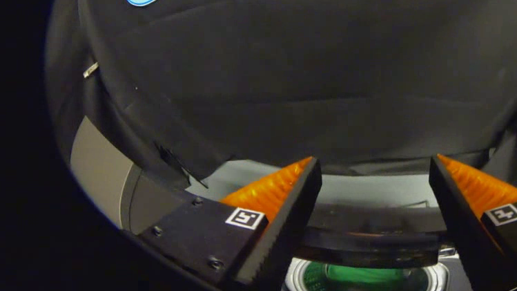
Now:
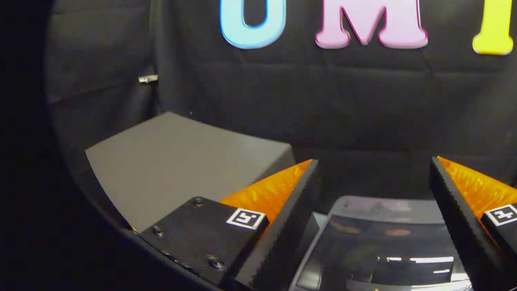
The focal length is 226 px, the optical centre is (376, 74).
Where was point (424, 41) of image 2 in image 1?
out of view
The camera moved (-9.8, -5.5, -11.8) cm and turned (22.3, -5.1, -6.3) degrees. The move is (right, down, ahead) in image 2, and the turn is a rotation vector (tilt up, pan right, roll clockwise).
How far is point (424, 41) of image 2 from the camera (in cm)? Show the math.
Match in image 1: out of view, so can't triangulate
Estimated depth ≈ 67.4 cm
